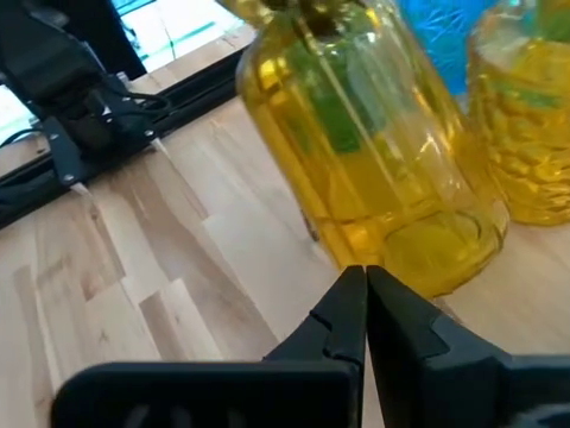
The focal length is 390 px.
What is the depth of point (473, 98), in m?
0.154
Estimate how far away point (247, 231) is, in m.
0.391
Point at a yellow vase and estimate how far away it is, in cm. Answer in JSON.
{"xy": [360, 120], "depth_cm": 10.6}
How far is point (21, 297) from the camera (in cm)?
39.1
